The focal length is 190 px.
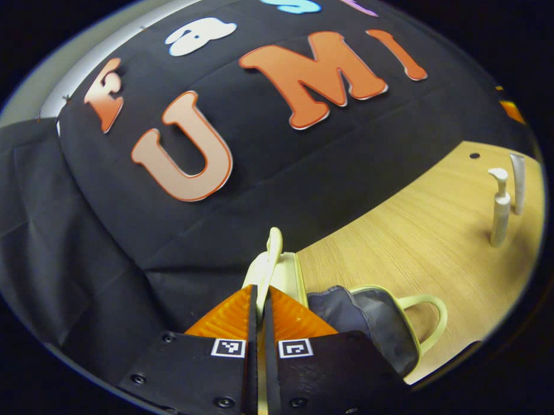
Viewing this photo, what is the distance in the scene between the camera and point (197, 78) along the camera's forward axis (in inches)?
16.69

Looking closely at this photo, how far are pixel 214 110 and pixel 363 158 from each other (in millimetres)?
516

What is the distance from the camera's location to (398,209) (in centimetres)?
58.0

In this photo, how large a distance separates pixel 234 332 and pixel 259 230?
0.609m

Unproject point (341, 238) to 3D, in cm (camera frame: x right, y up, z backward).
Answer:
(24.4, -12.9, -67.6)

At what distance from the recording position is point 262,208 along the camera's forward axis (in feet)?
2.115

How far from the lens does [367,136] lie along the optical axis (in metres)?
0.558

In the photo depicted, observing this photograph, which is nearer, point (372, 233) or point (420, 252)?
point (420, 252)

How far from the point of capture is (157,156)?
52.6cm

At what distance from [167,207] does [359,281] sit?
68.2 cm

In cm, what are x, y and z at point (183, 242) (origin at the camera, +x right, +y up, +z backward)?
(-35.8, -15.3, -65.5)

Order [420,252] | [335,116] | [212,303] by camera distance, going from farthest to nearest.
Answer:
[212,303] → [335,116] → [420,252]

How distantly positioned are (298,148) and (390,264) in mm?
472

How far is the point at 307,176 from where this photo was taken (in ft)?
2.007

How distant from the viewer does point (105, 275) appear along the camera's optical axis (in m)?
0.445

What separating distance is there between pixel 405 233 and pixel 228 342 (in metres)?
0.581

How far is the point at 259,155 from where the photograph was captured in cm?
56.1

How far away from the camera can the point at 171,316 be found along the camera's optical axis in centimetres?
57.3

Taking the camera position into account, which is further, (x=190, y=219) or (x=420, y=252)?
(x=190, y=219)

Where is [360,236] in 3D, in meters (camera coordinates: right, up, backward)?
(0.292, -0.115, -0.614)

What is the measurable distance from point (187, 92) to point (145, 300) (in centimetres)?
87.3

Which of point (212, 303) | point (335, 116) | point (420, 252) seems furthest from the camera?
point (212, 303)
